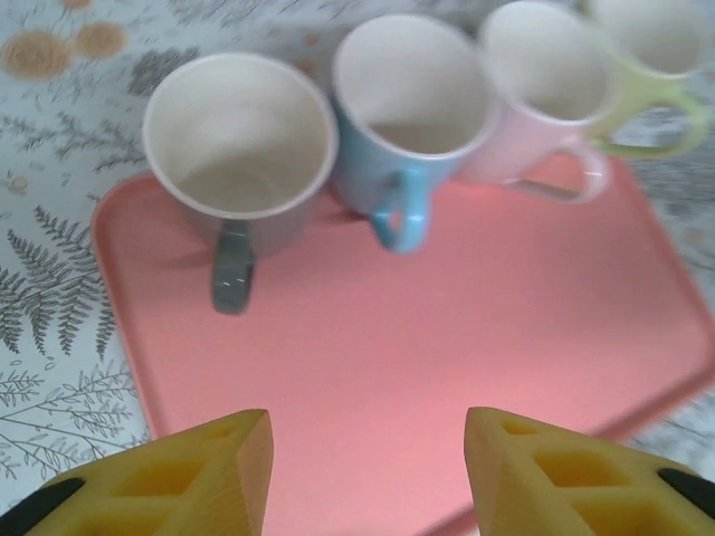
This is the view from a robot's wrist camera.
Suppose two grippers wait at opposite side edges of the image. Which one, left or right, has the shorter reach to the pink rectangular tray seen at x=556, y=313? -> Right
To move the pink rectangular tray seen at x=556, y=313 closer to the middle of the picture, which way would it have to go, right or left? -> Left
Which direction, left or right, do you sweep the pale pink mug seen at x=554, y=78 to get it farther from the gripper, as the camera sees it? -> Right
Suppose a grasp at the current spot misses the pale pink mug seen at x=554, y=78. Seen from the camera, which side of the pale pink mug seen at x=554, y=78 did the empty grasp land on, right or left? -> Left
